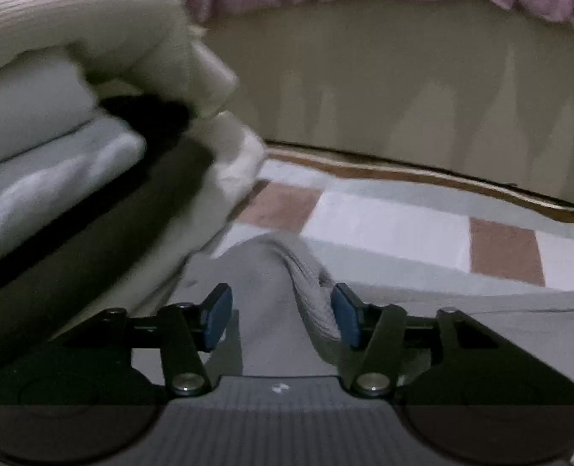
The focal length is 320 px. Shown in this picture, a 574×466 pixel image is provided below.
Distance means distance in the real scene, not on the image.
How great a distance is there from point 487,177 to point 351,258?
0.170 metres

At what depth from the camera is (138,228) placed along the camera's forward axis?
16.5 centimetres

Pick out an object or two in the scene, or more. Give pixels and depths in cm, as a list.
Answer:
- grey garment (309, 294): 15.8 cm

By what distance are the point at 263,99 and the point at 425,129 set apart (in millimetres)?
178

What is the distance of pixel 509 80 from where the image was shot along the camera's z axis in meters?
0.195

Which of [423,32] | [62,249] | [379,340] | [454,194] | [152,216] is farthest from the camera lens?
[454,194]

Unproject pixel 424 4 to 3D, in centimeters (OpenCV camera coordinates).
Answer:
(11.5, -18.4, 18.9)

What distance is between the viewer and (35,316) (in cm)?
11.2

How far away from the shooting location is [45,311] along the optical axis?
0.386 ft

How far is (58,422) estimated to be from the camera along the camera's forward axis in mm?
42

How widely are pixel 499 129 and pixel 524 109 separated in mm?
33

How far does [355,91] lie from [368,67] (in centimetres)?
2.9

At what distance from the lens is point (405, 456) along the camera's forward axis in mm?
43

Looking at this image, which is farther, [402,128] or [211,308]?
[402,128]

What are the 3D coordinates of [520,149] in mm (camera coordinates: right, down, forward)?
(219, -75, 226)

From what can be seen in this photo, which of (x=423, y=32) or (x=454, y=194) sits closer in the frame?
(x=423, y=32)

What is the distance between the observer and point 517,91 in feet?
0.644

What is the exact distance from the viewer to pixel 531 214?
238 millimetres
